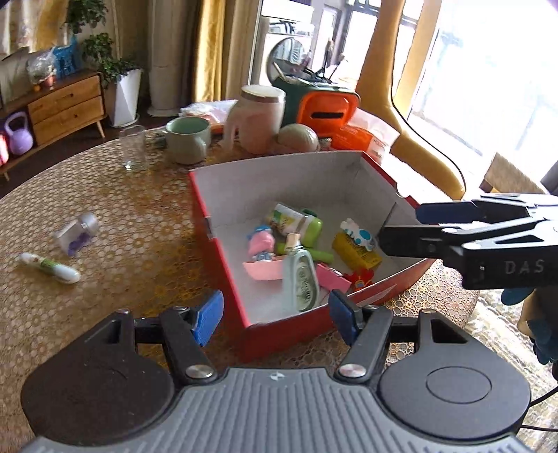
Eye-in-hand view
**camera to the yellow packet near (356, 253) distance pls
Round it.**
34 cm, roughly.

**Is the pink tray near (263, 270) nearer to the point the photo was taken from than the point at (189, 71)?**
Yes.

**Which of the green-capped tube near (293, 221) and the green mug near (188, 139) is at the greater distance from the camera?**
The green mug.

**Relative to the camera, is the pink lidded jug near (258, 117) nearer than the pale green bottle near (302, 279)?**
No.

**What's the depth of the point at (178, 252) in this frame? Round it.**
About 34 cm.

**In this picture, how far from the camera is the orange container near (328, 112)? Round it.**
Depth: 56 cm.

